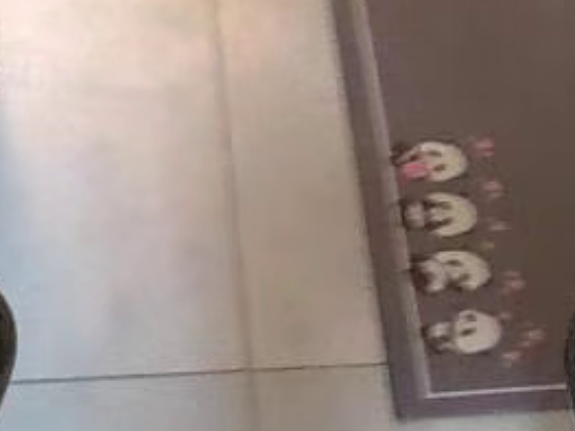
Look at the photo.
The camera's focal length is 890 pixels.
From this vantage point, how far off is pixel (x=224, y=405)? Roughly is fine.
about 66 centimeters

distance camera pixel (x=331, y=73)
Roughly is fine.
about 78 centimeters

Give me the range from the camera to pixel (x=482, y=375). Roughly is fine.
about 74 centimeters

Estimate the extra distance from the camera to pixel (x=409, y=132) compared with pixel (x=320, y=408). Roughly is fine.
about 11 centimeters

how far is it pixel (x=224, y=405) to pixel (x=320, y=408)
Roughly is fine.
about 8 centimeters

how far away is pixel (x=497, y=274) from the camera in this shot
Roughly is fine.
about 78 centimeters

